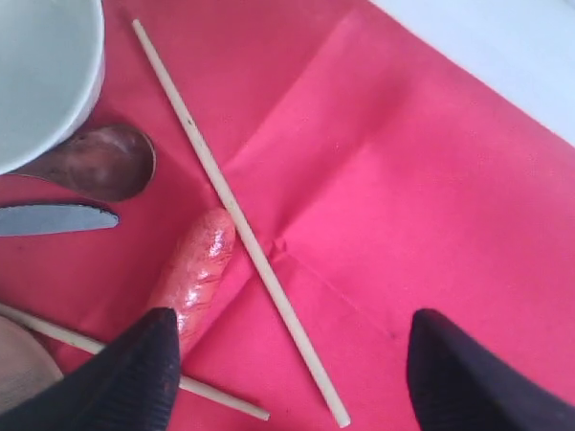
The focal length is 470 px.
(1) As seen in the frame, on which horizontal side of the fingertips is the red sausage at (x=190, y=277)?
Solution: Left
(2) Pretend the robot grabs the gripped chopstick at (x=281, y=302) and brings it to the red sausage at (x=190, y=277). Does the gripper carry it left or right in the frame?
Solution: Left
